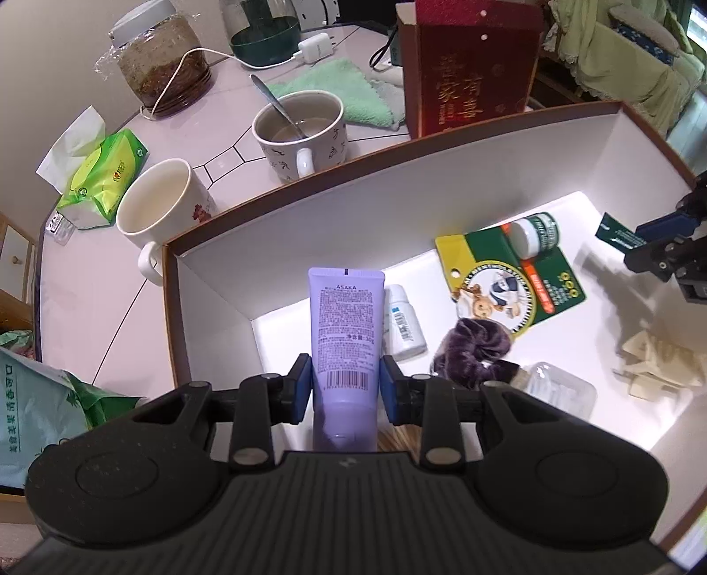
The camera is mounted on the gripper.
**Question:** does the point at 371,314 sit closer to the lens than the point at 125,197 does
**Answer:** yep

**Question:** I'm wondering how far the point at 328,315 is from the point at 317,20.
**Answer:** Approximately 35.4 in.

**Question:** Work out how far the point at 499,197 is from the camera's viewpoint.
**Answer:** Somewhere near 8.8 in.

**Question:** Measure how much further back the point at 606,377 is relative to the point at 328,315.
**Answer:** The point at 606,377 sits 1.1 in further back.

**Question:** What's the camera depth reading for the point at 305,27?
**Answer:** I'd say 29.6 in.

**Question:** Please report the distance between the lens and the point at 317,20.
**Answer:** I'd estimate 27.0 in.

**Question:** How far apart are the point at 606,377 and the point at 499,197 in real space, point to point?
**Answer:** About 6.6 in, straight-line.

